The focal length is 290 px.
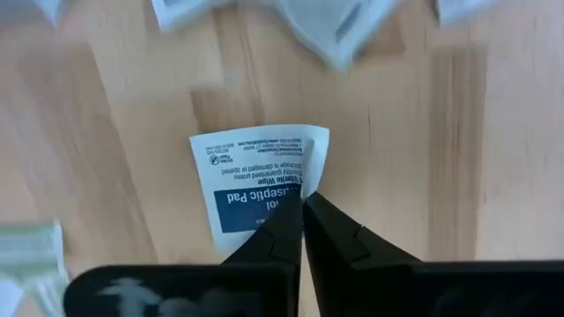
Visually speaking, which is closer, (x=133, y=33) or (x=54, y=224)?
(x=133, y=33)

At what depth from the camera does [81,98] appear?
4.04 inches

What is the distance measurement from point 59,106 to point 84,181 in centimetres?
3.0

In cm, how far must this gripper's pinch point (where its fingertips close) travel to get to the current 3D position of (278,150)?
2.4

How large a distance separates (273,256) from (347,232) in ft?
0.071

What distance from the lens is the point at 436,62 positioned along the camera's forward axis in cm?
9.5

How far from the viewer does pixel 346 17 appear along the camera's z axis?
0.087 metres

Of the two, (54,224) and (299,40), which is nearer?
(299,40)

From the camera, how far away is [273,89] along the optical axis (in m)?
0.099

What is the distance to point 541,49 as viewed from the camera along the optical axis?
0.092m

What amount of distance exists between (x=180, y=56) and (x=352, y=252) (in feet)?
0.266

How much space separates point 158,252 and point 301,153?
74 mm

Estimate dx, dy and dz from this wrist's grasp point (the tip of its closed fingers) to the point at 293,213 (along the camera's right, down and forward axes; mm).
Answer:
(-7, -2, -26)

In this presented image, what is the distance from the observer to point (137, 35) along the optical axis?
0.095 metres

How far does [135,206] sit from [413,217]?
0.363ft

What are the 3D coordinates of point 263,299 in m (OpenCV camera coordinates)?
(-0.002, 0.018, 0.036)

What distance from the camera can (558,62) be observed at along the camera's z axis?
9.3 centimetres

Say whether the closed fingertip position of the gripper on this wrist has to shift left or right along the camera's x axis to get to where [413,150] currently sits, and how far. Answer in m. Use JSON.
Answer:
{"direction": "right", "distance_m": 0.038}

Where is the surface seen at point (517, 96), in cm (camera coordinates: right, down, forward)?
(8.1, -2.1, 9.7)

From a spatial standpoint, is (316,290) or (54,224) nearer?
(316,290)

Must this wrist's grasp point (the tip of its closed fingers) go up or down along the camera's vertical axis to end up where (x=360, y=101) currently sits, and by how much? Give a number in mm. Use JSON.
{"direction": "up", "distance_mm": 38}

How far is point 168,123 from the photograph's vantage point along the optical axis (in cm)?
10.4

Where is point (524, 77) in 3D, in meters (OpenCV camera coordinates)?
(0.082, -0.027, 0.095)

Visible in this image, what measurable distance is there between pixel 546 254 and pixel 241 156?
12.8 cm

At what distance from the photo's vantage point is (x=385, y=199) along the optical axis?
4.34 inches
